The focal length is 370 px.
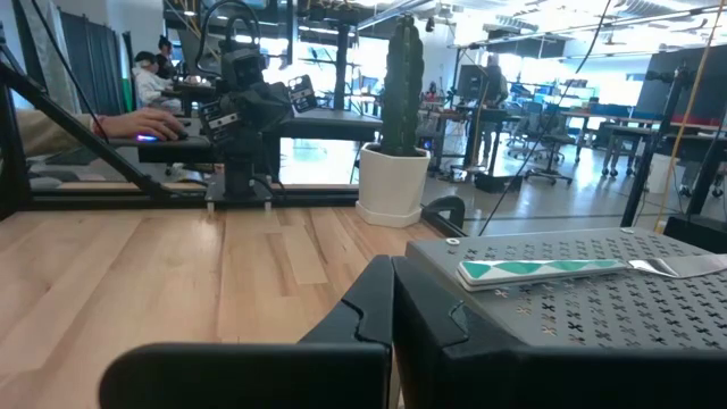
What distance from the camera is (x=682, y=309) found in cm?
19.8

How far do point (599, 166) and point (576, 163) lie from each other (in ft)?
1.09

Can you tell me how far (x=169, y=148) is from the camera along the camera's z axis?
0.98 meters

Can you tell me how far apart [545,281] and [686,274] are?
0.369 ft

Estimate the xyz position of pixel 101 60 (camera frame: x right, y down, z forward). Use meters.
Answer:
(-3.340, -1.881, 4.699)

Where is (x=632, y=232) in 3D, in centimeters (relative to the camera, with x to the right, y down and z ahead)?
(23.4, 2.2, 31.4)

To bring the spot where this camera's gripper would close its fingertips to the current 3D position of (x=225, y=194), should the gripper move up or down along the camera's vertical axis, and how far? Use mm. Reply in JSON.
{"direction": "up", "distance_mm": 41}

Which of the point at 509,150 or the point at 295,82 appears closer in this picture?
the point at 295,82

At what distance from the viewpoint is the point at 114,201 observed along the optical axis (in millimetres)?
660

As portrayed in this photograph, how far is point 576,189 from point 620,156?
120.7 centimetres

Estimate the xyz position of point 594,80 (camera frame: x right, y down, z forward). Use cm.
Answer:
(298.2, -161.1, 464.4)

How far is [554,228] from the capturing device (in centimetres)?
320.5

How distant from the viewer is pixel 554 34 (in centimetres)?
460.8

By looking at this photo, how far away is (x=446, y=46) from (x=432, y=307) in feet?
17.30

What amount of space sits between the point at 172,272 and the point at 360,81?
4541 millimetres

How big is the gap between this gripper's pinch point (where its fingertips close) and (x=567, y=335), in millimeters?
107

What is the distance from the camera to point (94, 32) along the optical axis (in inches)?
179.93

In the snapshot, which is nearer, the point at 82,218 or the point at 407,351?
the point at 407,351

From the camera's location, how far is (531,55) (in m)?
4.75

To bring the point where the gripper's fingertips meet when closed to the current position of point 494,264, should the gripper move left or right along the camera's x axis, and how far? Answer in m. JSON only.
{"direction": "right", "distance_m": 0.062}

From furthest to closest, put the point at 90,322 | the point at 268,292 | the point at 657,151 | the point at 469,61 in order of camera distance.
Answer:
the point at 469,61, the point at 657,151, the point at 268,292, the point at 90,322

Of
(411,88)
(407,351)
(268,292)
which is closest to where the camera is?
(407,351)

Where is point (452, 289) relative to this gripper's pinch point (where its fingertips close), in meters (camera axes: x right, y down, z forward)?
(0.039, 0.026, 0.087)

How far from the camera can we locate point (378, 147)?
72.0cm

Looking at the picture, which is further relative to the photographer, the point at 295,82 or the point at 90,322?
the point at 295,82

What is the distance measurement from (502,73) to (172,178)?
14.225 feet

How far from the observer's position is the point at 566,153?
17.863 feet
